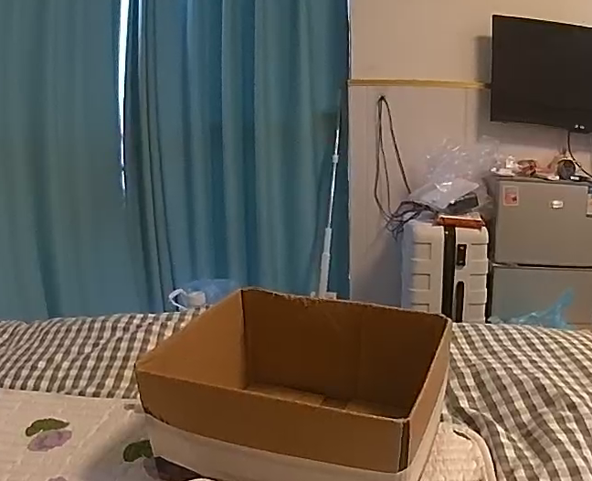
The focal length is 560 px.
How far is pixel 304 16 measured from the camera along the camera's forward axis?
2221 millimetres

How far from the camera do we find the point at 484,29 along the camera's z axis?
2.053 metres

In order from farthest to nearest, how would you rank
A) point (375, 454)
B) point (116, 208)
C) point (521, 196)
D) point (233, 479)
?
1. point (116, 208)
2. point (521, 196)
3. point (233, 479)
4. point (375, 454)

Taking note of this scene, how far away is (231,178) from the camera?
93.13 inches

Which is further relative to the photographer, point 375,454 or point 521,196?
point 521,196

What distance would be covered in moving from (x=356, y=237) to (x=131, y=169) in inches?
39.38

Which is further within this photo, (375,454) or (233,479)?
(233,479)

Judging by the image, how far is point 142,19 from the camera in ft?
7.394

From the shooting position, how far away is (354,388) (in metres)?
0.546

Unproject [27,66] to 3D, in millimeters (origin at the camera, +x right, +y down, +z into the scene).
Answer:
(-857, -585, 1610)

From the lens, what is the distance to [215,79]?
2.323 meters

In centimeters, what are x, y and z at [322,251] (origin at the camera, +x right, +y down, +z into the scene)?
(10.7, 4.3, 232.5)

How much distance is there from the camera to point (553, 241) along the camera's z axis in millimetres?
1785

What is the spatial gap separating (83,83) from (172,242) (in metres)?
0.807

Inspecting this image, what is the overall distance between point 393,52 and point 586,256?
1.076m

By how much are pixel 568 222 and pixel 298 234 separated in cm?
109.2

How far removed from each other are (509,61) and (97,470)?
6.674 ft

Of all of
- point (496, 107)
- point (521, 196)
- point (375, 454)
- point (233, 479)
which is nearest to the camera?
point (375, 454)

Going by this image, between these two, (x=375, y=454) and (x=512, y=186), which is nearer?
(x=375, y=454)

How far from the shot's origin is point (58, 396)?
1.946 ft

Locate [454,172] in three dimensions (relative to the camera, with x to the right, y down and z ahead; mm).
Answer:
(567, -258, 1992)

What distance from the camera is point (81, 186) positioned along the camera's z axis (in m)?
1.963

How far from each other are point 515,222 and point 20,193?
159.8cm
